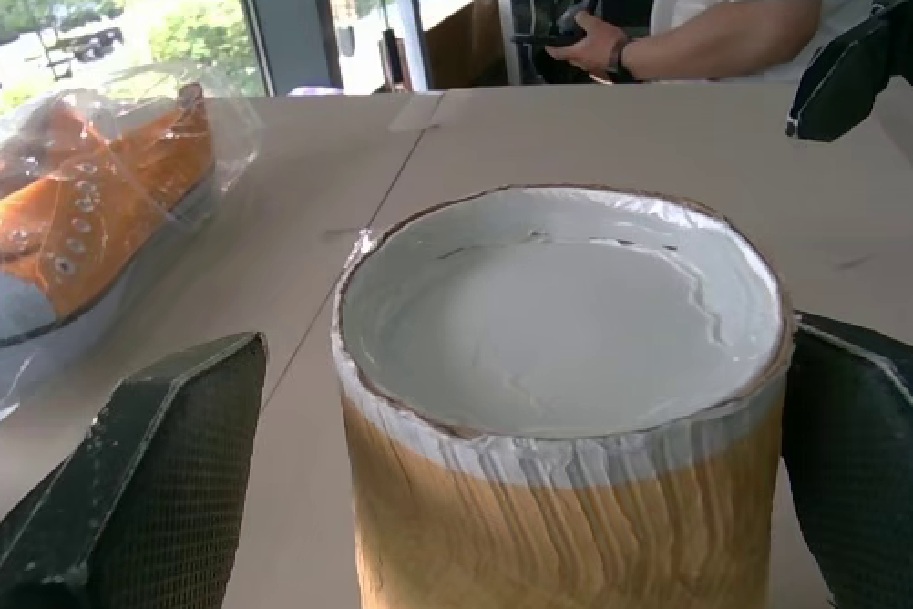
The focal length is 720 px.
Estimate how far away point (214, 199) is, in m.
0.494
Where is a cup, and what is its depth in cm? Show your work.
Pixel: (562, 358)
Endpoints: (352, 465), (775, 465)
Apparent span = 775 - 352 = 423 px
Real span: about 4.7 cm
Distance = focal length * real span / apparent span = 720 * 4.7 / 423 = 8.0 cm
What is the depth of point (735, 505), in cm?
7.5
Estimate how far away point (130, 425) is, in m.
0.067
